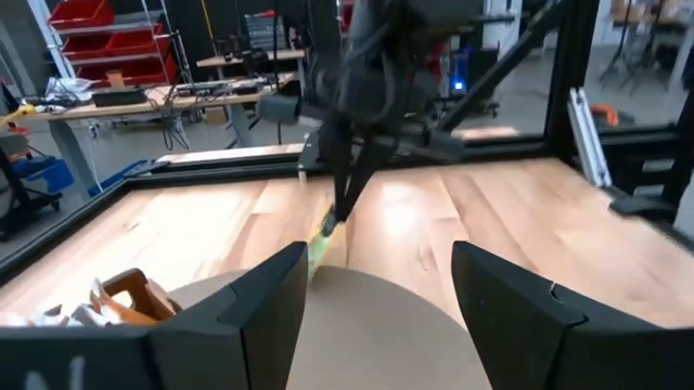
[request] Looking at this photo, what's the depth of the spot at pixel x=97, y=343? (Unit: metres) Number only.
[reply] 0.03
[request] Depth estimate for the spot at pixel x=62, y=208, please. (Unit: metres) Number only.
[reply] 2.54
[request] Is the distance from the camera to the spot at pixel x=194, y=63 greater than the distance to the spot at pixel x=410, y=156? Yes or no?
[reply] yes
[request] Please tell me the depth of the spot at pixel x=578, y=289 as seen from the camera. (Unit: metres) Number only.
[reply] 0.31
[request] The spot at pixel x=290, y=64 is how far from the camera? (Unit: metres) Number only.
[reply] 3.43
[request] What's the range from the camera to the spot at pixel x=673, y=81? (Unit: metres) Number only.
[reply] 3.46
